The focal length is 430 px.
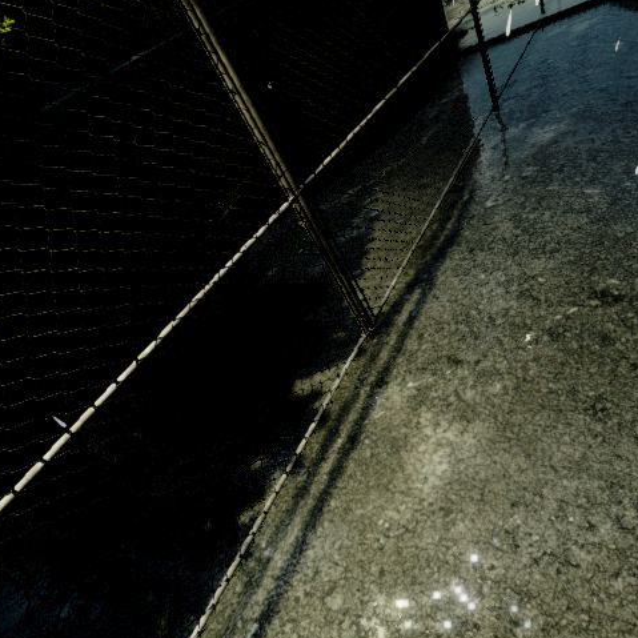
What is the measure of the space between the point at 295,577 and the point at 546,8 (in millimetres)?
12506

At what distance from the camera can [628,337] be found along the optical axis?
2834 mm

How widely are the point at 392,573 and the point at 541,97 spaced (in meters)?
6.84

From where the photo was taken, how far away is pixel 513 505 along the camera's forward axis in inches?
91.5

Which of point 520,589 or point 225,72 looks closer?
point 520,589

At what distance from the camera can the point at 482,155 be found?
225 inches

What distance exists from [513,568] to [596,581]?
369 mm

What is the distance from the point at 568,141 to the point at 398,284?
9.30ft

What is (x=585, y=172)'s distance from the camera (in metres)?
4.40

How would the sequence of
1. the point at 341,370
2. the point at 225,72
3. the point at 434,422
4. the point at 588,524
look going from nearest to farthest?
the point at 588,524 < the point at 225,72 < the point at 434,422 < the point at 341,370

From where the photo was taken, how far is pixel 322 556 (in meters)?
2.61

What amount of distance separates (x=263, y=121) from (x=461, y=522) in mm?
2784

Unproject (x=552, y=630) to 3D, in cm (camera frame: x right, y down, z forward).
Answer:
(109, 145, 193)

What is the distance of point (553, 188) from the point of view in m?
4.33

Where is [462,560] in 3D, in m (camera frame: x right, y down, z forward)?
(0.78, 1.28, 2.24)

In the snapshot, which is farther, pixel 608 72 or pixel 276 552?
pixel 608 72

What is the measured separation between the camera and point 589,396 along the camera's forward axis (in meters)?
2.63

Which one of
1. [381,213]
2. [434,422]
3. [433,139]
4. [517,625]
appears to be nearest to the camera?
[517,625]

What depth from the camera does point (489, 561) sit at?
2190 mm

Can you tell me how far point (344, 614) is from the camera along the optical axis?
7.63 feet

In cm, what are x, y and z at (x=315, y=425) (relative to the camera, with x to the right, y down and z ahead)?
(-2, 82, 329)

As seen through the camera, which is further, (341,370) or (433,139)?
(433,139)

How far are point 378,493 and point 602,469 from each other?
1.30 meters
